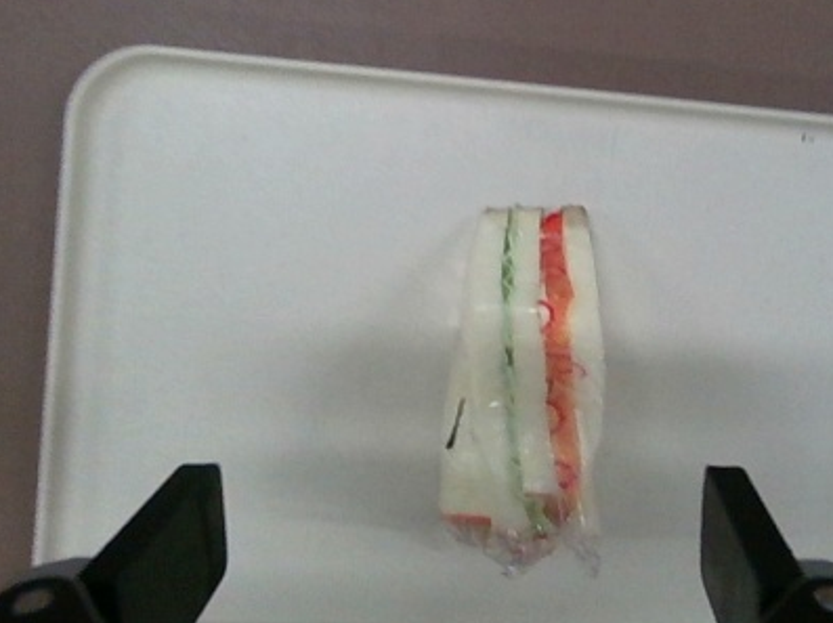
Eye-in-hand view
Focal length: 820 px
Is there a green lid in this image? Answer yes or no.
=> No
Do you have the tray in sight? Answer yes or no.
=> Yes
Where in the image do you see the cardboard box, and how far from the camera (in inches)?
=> I can't answer that: there isn't a cardboard box in the photo.
